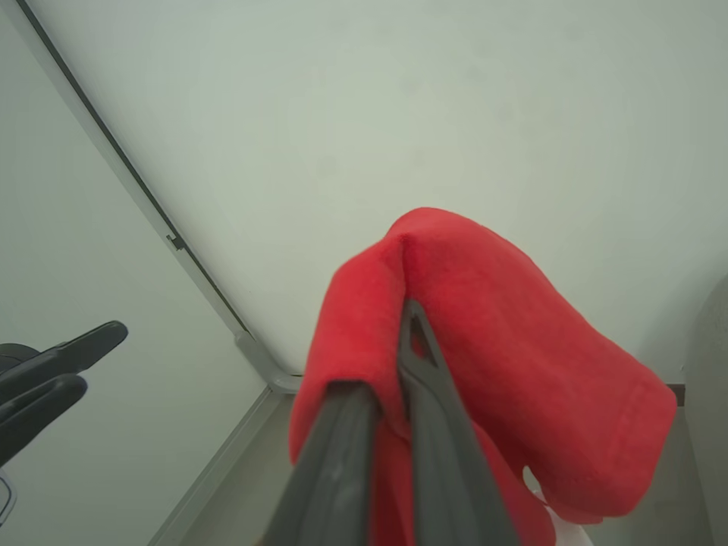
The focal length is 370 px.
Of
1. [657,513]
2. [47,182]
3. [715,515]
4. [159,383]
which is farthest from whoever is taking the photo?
[159,383]

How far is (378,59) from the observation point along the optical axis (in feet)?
1.530

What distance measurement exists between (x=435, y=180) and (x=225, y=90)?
349 millimetres

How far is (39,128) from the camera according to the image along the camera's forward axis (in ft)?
2.287

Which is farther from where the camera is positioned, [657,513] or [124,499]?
[124,499]

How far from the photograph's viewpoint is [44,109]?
0.705 m

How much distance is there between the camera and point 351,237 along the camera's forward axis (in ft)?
2.125

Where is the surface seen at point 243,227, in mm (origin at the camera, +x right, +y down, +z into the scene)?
(-231, -89, 765)

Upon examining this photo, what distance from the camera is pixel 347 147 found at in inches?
21.89

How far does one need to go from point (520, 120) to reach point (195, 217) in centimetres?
65.9

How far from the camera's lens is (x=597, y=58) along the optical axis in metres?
0.355

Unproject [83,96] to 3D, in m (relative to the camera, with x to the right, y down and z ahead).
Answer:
(-0.512, -0.323, 0.747)

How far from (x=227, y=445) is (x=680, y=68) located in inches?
39.93

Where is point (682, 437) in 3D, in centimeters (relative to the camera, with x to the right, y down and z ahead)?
(48.4, 24.9, 48.2)

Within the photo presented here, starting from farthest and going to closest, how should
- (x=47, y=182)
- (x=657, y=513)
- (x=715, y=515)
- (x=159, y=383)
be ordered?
(x=159, y=383), (x=47, y=182), (x=657, y=513), (x=715, y=515)

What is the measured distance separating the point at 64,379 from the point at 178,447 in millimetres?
779

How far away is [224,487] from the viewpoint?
84.6 centimetres

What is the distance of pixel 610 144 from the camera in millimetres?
387

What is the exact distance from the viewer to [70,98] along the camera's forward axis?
73.4 cm

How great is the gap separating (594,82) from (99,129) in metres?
0.838

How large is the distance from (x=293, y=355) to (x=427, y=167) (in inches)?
24.72

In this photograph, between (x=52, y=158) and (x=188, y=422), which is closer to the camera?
(x=52, y=158)
